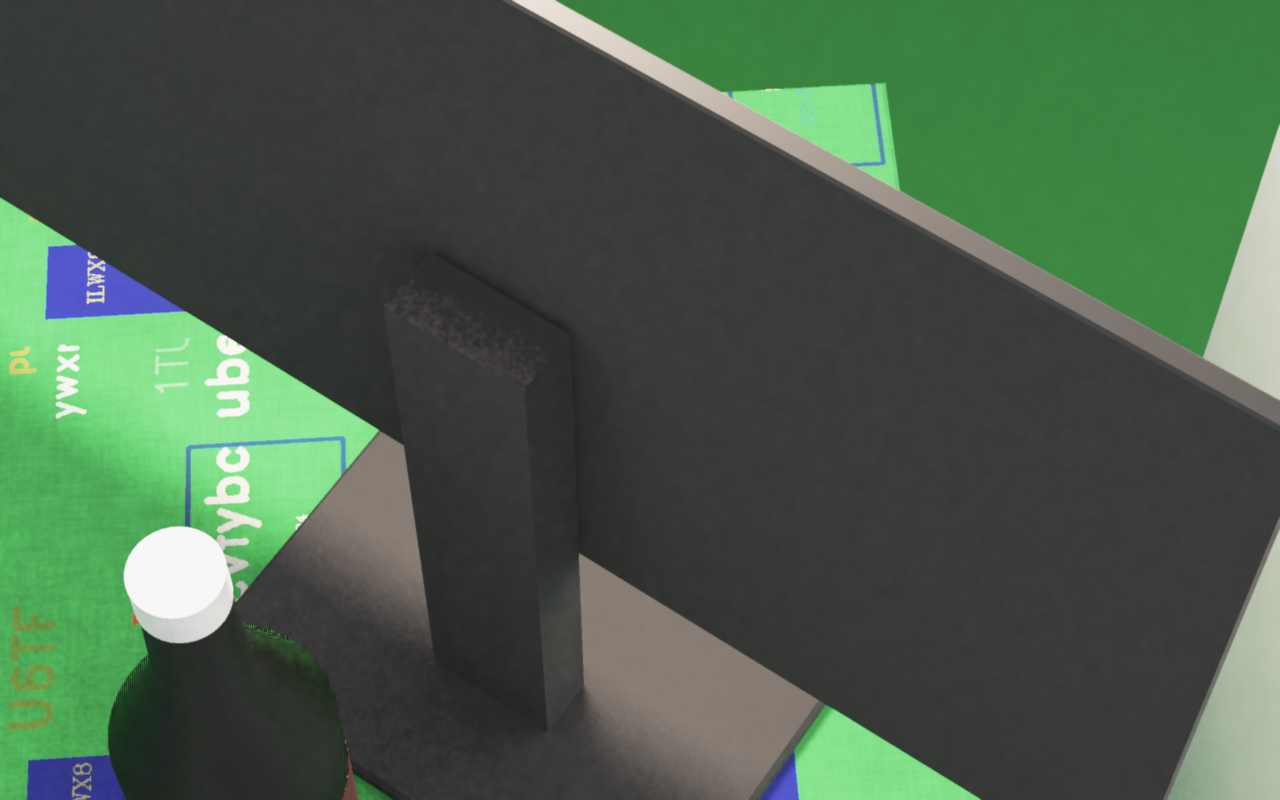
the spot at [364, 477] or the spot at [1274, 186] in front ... The spot at [364, 477].
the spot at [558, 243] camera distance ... 0.89 m.
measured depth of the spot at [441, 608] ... 1.12 m.
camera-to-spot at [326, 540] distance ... 1.19 m.
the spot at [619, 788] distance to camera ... 1.14 m.
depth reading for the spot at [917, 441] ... 0.85 m.
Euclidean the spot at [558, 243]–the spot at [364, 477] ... 0.34 m.
